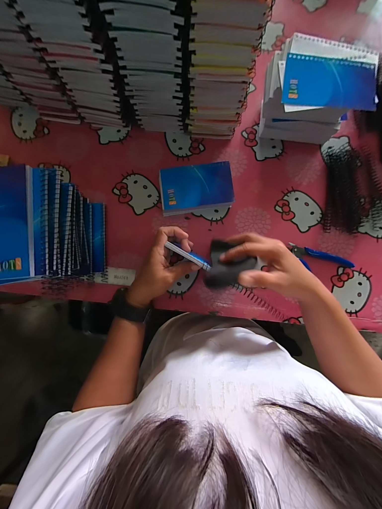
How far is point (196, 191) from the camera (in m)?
0.35
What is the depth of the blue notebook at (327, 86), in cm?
27.5
